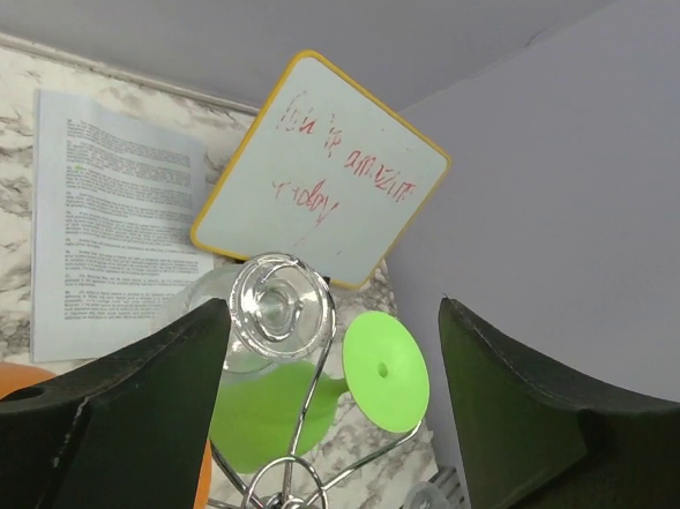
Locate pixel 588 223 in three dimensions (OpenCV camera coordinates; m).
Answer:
(0.421, -0.053, 0.748)

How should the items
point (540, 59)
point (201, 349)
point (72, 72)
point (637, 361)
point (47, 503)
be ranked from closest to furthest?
point (47, 503), point (201, 349), point (72, 72), point (637, 361), point (540, 59)

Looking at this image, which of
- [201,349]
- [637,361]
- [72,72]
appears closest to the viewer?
[201,349]

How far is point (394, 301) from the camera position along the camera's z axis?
94.7cm

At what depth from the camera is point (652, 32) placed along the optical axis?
2.217 ft

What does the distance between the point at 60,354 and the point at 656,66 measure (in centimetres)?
88.7

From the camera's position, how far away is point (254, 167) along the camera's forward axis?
1.827ft

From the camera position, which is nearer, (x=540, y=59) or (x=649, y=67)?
(x=649, y=67)

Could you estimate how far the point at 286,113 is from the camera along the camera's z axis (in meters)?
0.536

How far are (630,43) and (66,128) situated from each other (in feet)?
2.669

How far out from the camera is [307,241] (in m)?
0.678

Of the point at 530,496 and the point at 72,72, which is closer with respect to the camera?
the point at 530,496

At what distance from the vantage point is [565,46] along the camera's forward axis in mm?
756

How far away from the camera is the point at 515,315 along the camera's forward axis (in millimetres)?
835

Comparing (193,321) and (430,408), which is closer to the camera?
(193,321)

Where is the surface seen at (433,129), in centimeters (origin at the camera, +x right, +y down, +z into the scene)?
(19.3, -25.7, 92.3)

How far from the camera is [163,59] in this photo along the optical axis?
60.4 cm

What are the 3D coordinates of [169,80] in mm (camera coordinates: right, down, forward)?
(-243, -248, 645)

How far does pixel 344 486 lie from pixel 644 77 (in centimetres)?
79.1

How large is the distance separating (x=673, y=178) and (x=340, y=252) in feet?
1.728

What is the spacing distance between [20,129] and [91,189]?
3.45 inches

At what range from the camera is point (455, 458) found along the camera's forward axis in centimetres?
92.2
